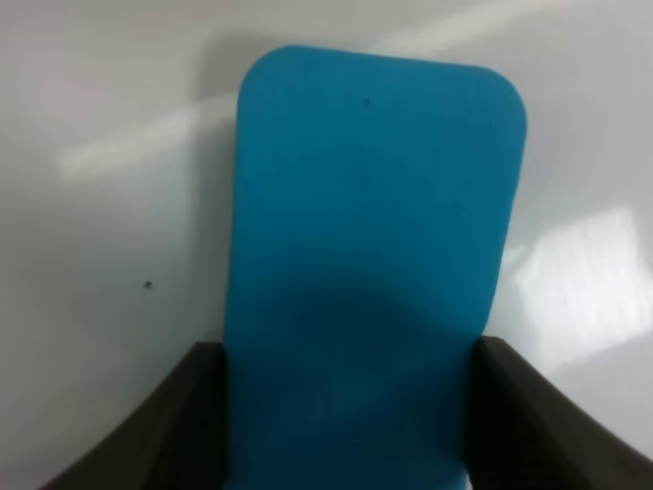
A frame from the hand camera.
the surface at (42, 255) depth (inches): 5
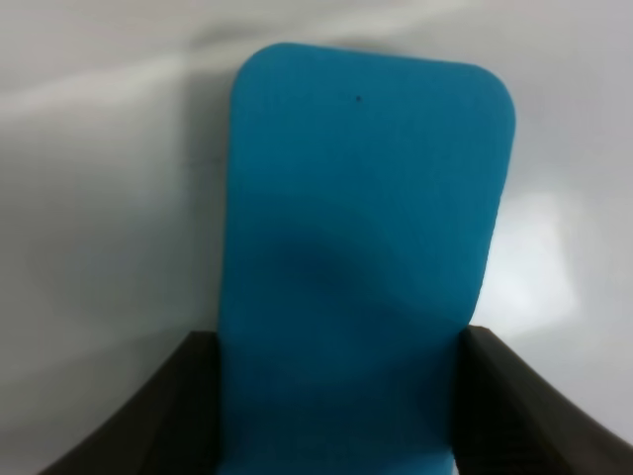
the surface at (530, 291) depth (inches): 5
